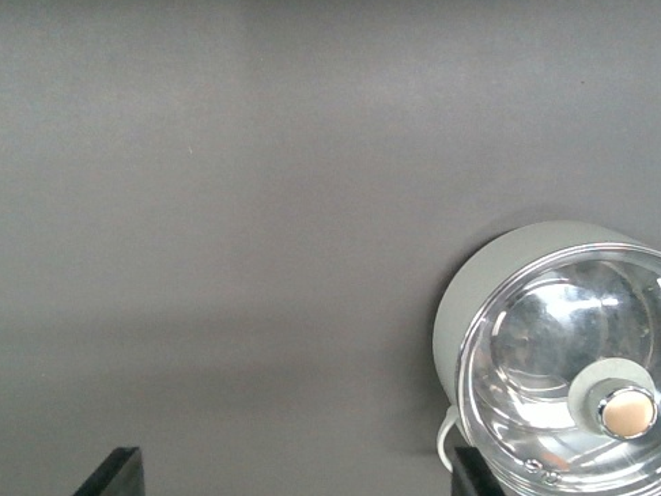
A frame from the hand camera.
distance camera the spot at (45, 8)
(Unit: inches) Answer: Close to 21.1 inches.
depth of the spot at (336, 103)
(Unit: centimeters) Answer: Looks like 54.5 centimeters.
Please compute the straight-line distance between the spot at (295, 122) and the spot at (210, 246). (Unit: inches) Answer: That's roughly 6.3 inches.
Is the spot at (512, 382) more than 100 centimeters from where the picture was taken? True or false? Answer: false
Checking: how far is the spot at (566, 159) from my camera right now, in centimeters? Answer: Looks like 54.9 centimeters.
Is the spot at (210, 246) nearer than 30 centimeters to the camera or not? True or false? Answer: false
